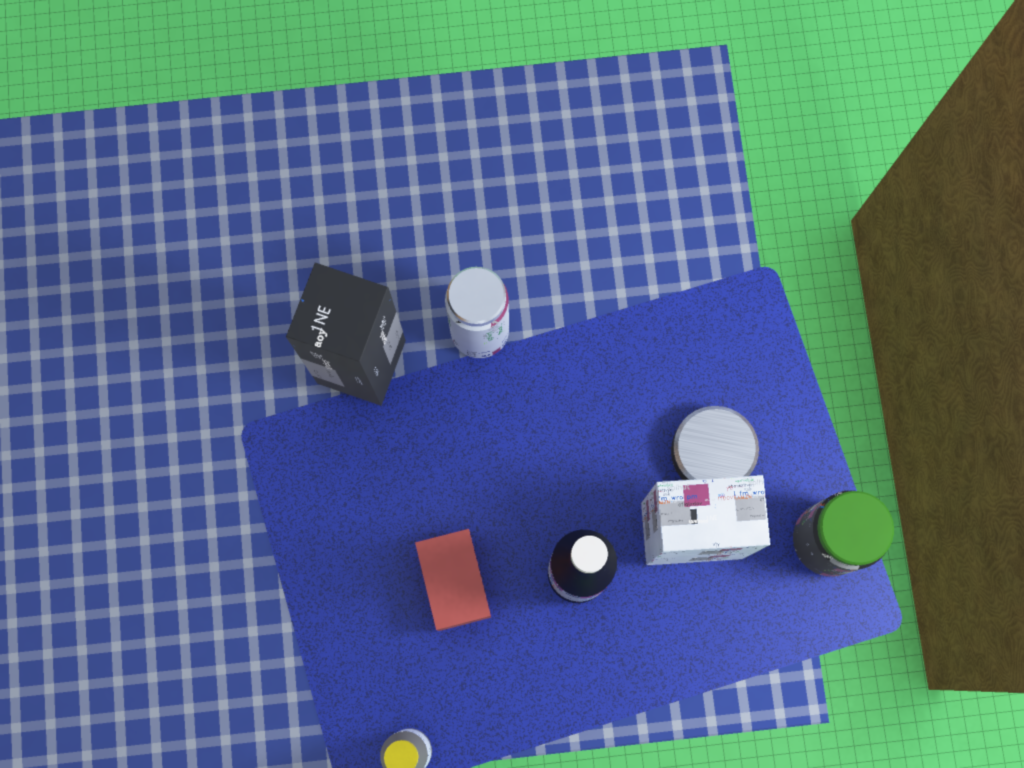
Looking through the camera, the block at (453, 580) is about 1.36 meters away.
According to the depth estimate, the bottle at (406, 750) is 1.27 meters from the camera.
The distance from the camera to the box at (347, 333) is 1.25 meters.
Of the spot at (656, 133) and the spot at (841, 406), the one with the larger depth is the spot at (841, 406).
